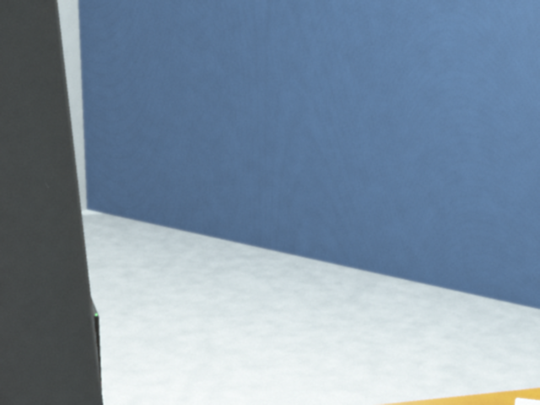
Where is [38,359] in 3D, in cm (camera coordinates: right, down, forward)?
(-9.8, 6.6, 44.3)

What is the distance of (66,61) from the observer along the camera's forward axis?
16.845ft

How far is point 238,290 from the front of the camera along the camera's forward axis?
415.2 cm

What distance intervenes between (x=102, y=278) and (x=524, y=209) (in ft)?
5.59

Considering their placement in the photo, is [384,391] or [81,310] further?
[384,391]

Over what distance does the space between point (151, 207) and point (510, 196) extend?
1889 mm

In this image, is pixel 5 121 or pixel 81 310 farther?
pixel 81 310

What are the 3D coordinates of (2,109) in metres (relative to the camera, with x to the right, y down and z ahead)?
(-0.110, -0.038, 0.431)

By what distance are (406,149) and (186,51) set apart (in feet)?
3.93

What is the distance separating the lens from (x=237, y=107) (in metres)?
4.65

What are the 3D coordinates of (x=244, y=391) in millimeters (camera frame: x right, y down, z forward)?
(-79, 580, 3228)

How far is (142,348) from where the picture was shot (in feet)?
11.68

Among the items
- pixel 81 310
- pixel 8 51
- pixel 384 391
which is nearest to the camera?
pixel 8 51

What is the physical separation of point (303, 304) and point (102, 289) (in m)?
0.81

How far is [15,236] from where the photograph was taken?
0.44 metres

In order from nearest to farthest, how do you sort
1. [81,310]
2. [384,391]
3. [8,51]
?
[8,51] < [81,310] < [384,391]

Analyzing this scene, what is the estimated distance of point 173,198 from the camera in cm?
500.0

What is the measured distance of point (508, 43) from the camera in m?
3.82

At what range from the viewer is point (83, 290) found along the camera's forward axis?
18.20 inches

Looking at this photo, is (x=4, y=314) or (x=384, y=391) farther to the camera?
(x=384, y=391)

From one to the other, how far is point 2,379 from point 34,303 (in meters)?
0.03

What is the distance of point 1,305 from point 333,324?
3393 mm

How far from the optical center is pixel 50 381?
446 millimetres
